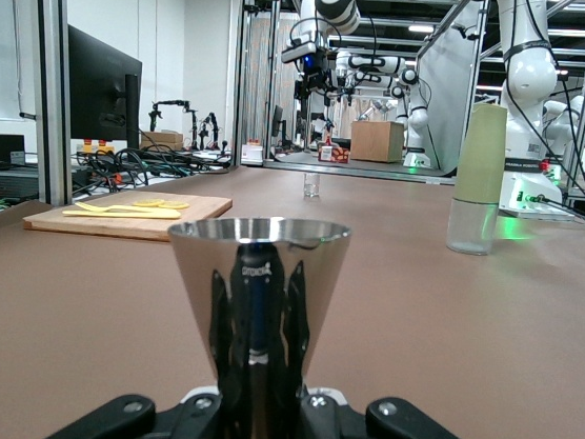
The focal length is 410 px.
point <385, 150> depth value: 341.7 cm
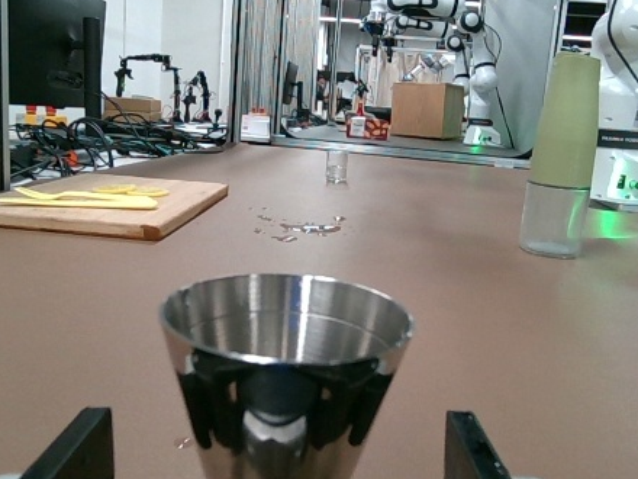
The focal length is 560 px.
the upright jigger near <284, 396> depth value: 12.4 cm
